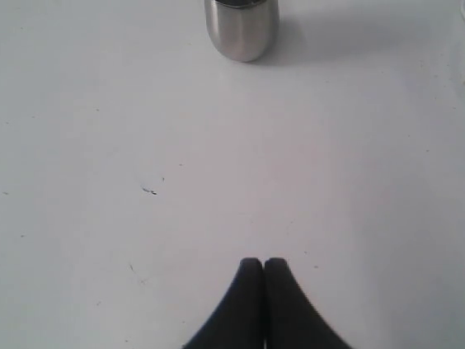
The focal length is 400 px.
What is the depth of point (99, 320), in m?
0.315
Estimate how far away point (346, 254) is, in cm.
33.4
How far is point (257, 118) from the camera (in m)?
0.400
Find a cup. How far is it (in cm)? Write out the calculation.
Position in the image: (242, 27)
Endpoints: (208, 31), (277, 31)
Size in pixels = 277 - 208 = 69 px
True size: about 7.0 cm
Distance from the camera = focal length * true size / size in pixels = 400 * 7.0 / 69 = 40.6 cm
